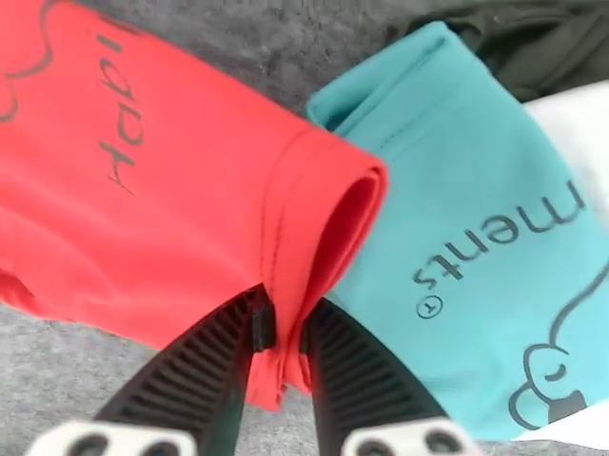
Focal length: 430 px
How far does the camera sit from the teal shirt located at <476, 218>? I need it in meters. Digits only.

0.157

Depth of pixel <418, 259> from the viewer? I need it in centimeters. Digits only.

16.8

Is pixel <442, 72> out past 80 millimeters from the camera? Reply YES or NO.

YES

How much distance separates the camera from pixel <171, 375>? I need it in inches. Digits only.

3.6

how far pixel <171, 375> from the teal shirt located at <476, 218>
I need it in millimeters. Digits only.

118

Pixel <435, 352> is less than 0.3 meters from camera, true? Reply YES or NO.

YES

